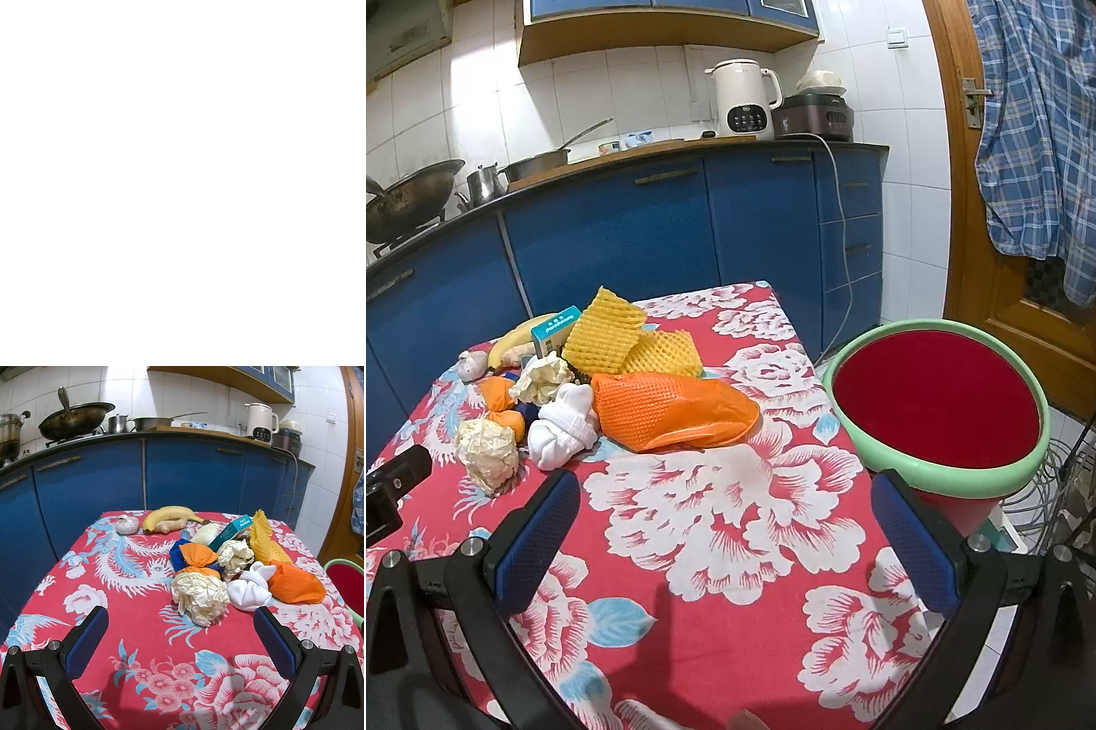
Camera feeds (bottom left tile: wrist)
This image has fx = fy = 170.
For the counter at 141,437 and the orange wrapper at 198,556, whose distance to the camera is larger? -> the counter
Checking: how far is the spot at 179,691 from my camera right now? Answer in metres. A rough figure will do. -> approx. 0.12 metres
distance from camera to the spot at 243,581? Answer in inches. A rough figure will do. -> approx. 8 inches
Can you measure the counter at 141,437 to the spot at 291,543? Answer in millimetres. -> approx. 547 millimetres
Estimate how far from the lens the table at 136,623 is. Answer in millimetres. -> approx. 191 millimetres
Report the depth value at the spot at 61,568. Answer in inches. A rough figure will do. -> approx. 11 inches
